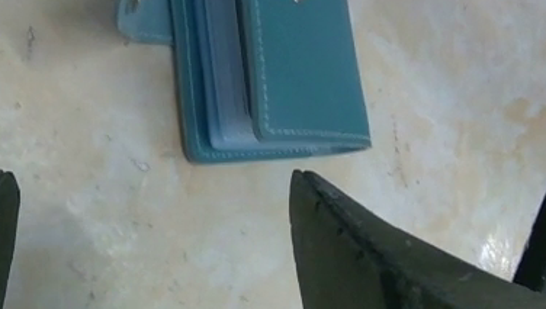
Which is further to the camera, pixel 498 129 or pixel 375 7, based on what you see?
pixel 498 129

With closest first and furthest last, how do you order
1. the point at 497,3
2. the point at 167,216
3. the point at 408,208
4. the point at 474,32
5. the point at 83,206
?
1. the point at 83,206
2. the point at 167,216
3. the point at 408,208
4. the point at 474,32
5. the point at 497,3

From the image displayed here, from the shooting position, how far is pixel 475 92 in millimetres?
341

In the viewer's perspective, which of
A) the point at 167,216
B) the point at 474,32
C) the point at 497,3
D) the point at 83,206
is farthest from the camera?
the point at 497,3

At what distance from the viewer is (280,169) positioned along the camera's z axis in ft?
0.787

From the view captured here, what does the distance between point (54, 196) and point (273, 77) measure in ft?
0.248

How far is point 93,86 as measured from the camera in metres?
0.189

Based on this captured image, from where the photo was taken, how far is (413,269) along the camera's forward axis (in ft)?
0.309

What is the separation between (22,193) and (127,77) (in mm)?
52

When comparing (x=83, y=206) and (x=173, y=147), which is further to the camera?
(x=173, y=147)

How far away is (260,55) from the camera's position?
7.58 inches

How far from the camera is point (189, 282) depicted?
205mm

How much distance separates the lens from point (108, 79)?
19.3cm

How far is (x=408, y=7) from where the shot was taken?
313 mm

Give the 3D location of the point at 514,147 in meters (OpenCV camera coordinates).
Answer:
(0.123, -0.005, 0.358)

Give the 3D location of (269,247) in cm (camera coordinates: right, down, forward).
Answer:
(-0.2, 3.3, 23.1)

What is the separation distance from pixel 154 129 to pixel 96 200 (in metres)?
0.032

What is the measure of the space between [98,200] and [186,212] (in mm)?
33

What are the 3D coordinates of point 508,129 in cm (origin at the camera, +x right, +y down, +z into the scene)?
(12.0, -1.4, 35.7)

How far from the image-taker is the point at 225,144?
0.209 m

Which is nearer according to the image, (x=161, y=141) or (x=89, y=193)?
(x=89, y=193)

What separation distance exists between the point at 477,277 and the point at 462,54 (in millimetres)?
262

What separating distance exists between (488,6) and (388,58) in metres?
0.102
